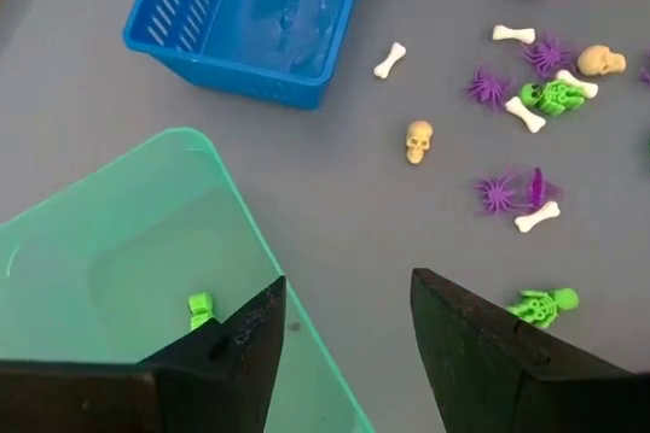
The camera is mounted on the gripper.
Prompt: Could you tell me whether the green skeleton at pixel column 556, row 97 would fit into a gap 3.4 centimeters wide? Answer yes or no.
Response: yes

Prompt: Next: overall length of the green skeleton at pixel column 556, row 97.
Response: 3.6 centimeters

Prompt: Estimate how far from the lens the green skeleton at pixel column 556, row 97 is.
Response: 22.7 centimeters

